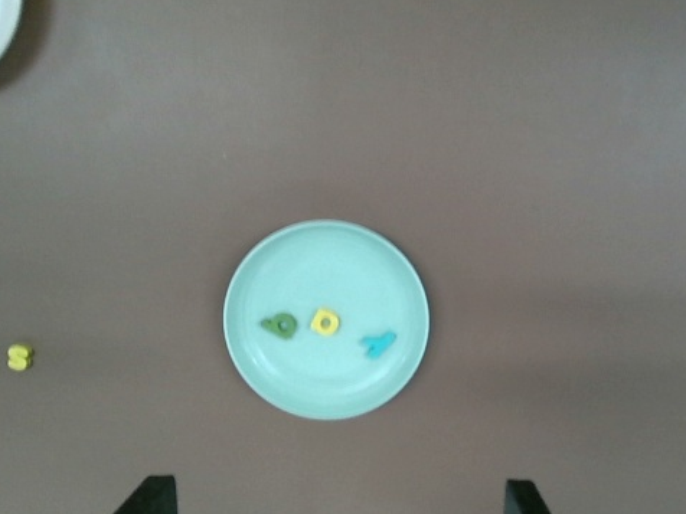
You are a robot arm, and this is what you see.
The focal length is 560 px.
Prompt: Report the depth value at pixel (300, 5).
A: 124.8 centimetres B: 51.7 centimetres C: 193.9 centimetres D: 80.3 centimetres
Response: B

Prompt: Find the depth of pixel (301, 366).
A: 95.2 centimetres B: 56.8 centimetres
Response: B

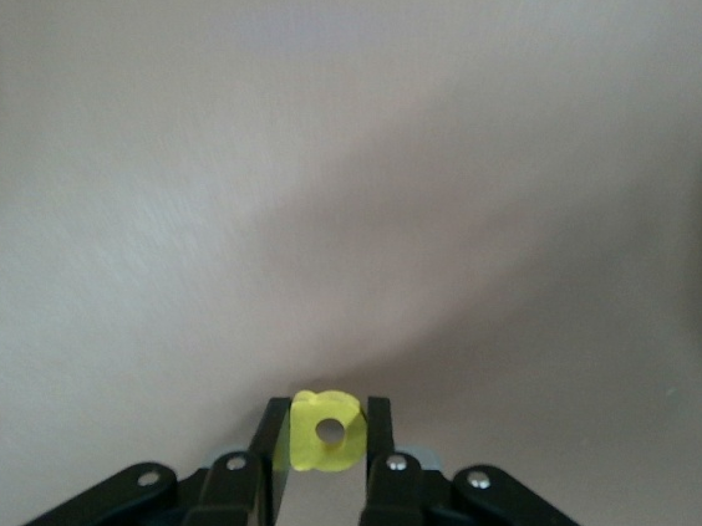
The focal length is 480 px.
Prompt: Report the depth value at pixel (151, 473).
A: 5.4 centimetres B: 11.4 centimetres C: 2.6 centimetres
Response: B

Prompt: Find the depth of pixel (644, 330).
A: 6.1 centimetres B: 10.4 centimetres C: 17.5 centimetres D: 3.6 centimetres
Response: C

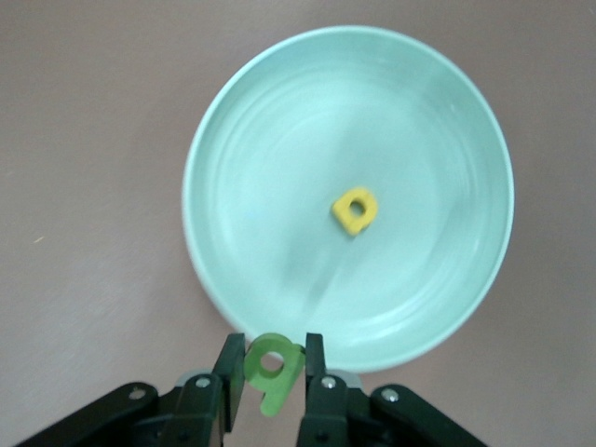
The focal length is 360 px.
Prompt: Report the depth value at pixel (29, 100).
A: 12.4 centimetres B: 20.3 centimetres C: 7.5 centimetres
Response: B

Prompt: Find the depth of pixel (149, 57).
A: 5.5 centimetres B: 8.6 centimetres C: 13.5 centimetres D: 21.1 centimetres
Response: D

